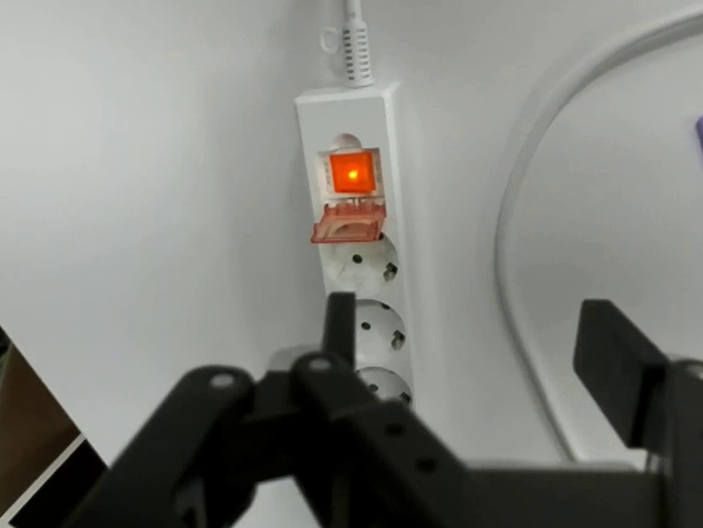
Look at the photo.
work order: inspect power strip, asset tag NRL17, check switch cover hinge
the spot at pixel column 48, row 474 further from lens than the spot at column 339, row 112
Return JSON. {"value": true}
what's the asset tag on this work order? NRL17
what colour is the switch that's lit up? bright orange-red
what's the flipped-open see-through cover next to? it's next to the lit switch, between it and the nearest socket.
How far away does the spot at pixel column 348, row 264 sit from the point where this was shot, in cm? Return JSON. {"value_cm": 32.3}
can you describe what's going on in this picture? a white power strip with a glowing switch and round sockets lies on a pale surface, with a white cable curving past on the right. the black fingers of a gripper reach in from the bottom, partly covering the strip. a bit of something brown and dark shows in the bottom left corner.
